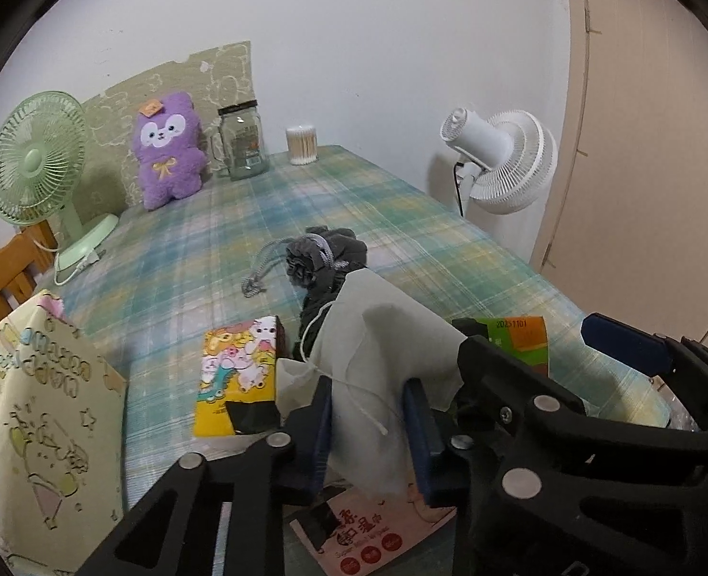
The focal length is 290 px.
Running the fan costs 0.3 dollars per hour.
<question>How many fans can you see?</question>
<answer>Two fans</answer>
<question>Of the dark grey drawstring bundles at 325,263 and the yellow cartoon-print pack at 235,372, which one is farther from the camera?</question>
<answer>the dark grey drawstring bundles</answer>
<question>Depth estimate for the white pouch at 377,357, please.</question>
<answer>about 0.106 metres</answer>
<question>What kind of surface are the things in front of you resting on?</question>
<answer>A table with a pastel plaid cover</answer>
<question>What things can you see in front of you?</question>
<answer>I can see a purple plush toy, a glass jar, a tub of cotton swabs, fans, a dark grey bundle, a pale cloth pouch and some colourful packets.</answer>
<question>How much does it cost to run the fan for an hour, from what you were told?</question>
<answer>It costs 0.3 dollars per hour to run the fan.</answer>
<question>What's the camera depth reading for the pink wipes packet at 374,540?</question>
<answer>about 0.091 metres</answer>
